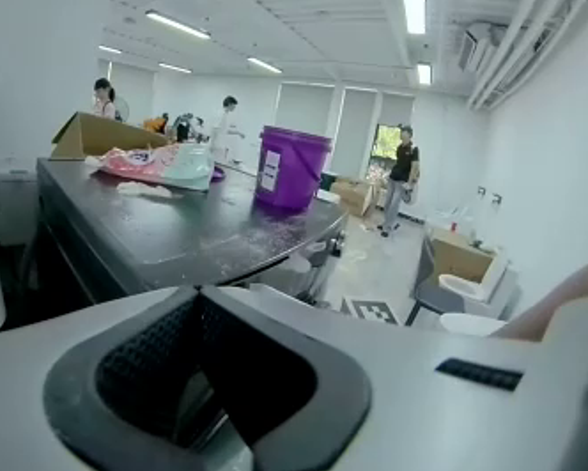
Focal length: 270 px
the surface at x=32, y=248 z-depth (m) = 0.47
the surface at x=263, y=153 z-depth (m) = 0.58
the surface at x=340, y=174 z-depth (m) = 4.76
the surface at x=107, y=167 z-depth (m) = 0.44
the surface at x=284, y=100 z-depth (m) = 4.26
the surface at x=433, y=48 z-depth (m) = 2.87
